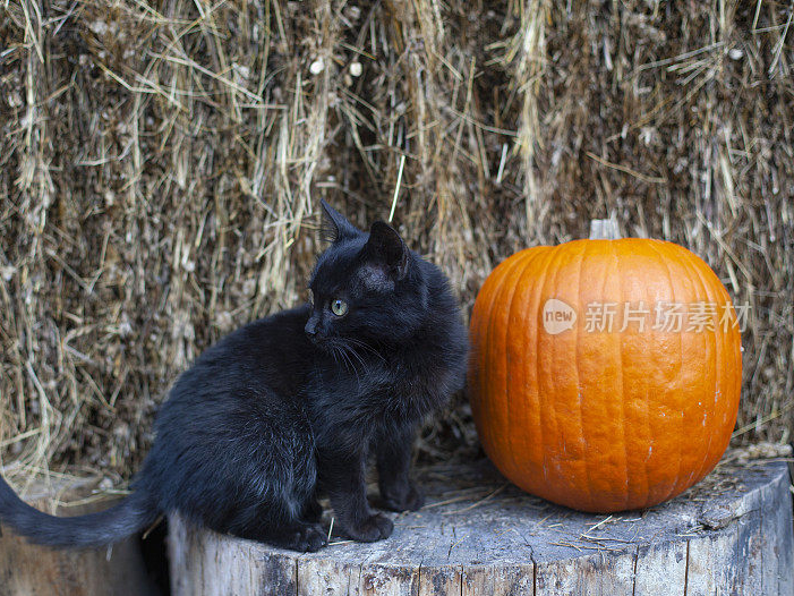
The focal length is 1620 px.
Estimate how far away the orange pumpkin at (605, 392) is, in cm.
148.0
